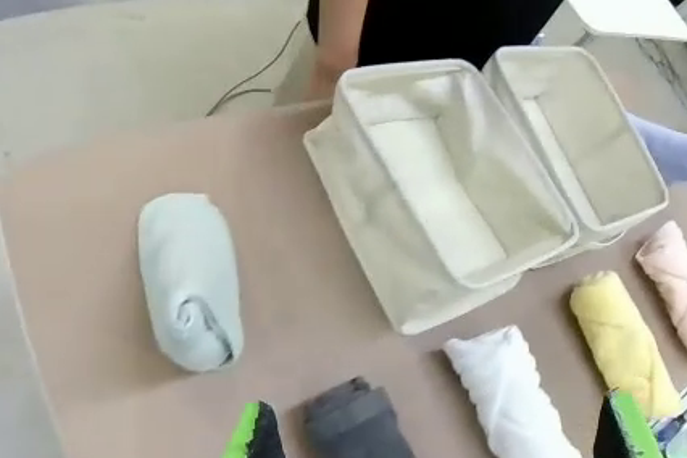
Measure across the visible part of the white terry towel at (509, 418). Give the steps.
Real span ≈ 8.1 cm
Opposite edges: (485, 430), (549, 399)
Apparent span = √((549 - 485)² + (430 - 399)²) = 71 px
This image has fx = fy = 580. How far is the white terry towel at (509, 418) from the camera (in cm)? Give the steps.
Depth = focal length · real span / apparent span = 580 · 8.1 / 71 = 66.2 cm
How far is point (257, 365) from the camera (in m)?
0.574
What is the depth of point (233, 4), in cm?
187.1
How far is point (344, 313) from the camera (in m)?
0.643
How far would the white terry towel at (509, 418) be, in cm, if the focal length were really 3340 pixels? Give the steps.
Depth = focal length · real span / apparent span = 3340 · 8.1 / 71 = 381.0 cm
